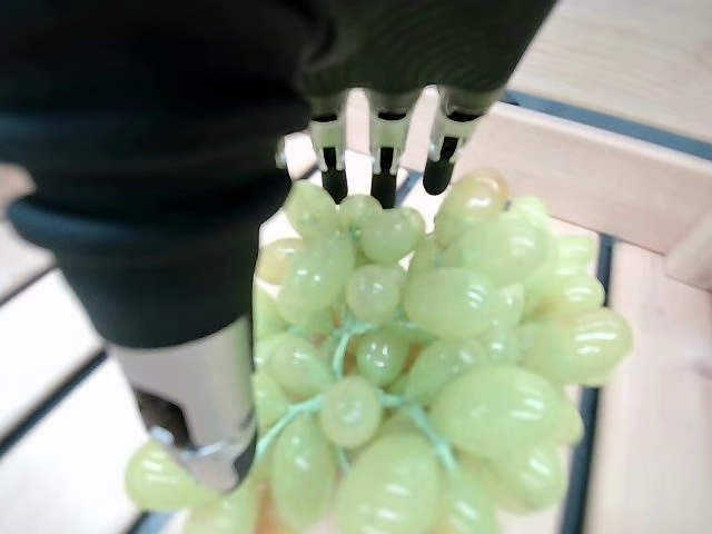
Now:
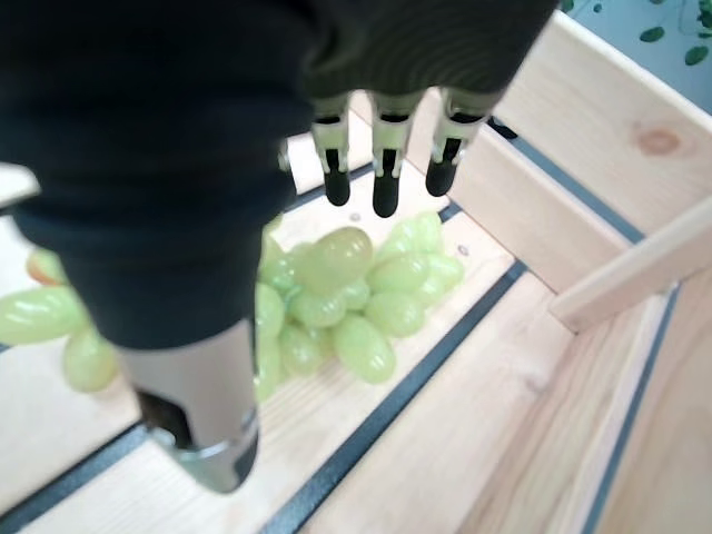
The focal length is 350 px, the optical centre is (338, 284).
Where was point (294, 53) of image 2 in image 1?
on the gripper
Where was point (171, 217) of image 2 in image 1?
on the gripper
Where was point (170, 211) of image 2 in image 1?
on the gripper
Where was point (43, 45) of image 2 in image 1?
on the gripper
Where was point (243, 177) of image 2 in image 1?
on the gripper
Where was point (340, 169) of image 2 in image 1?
on the gripper
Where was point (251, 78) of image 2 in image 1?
on the gripper
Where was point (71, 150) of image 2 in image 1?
on the gripper
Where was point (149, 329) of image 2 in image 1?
on the gripper
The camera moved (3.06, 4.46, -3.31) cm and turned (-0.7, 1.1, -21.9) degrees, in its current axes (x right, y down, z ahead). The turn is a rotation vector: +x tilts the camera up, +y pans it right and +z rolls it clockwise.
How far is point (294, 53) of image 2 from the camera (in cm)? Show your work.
Same point in image 1: it moves with the camera, so can't triangulate
Depth by eye: about 4.7 cm
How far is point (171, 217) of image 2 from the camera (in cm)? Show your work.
Same point in image 1: it moves with the camera, so can't triangulate
Depth by eye: about 4.8 cm
